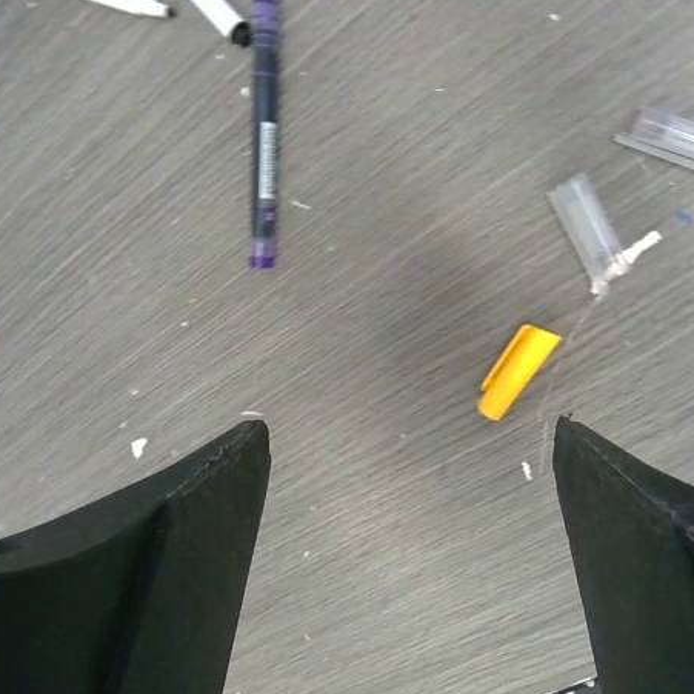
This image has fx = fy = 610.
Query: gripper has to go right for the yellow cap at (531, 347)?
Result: Yes
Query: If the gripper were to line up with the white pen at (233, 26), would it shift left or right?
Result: Left, as far as I can tell.
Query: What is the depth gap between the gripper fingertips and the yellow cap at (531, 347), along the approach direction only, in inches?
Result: Estimated 3 in.
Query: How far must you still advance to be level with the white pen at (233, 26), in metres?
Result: 0.17 m from the fingertips.
